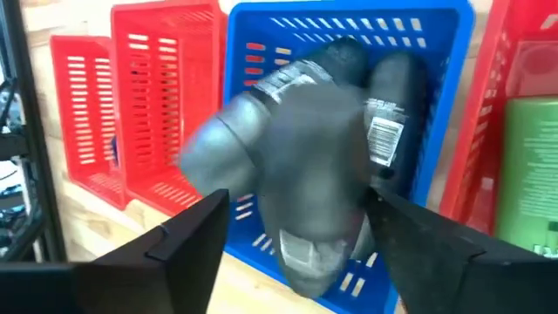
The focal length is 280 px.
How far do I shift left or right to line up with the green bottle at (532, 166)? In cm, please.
9.5 right

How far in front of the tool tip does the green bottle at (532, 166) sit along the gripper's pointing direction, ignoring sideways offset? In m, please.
0.012

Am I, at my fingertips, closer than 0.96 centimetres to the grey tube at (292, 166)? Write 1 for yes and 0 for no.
0

